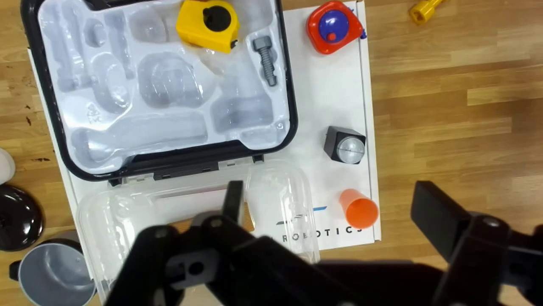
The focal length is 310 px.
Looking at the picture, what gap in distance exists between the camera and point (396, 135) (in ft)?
1.74

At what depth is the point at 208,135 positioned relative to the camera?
358 millimetres

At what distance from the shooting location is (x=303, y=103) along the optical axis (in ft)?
1.34

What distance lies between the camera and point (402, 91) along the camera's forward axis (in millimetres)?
516

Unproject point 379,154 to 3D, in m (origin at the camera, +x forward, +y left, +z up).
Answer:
(0.537, -0.187, 0.001)

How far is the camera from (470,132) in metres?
0.53

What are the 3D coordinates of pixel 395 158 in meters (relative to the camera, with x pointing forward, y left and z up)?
(0.539, -0.215, -0.006)

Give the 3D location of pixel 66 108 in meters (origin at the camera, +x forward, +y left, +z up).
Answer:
(0.353, 0.232, 0.053)

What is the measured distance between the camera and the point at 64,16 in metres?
0.34

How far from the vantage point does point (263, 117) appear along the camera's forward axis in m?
0.38

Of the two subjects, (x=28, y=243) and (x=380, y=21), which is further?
(x=28, y=243)

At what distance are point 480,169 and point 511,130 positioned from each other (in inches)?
3.25

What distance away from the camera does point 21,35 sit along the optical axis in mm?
483

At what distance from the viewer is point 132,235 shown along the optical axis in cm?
42.1

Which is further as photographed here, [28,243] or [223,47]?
[28,243]

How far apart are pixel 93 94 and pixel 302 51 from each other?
0.829ft

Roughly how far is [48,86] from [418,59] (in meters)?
0.52

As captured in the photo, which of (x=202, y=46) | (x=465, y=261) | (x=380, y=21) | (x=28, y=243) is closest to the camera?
(x=465, y=261)

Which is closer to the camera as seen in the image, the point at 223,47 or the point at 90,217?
the point at 223,47

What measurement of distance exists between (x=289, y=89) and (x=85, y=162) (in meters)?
0.25

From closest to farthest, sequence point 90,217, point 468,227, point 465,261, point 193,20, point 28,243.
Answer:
1. point 465,261
2. point 468,227
3. point 193,20
4. point 90,217
5. point 28,243

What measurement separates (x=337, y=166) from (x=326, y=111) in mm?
77

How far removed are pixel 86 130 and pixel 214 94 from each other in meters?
0.15
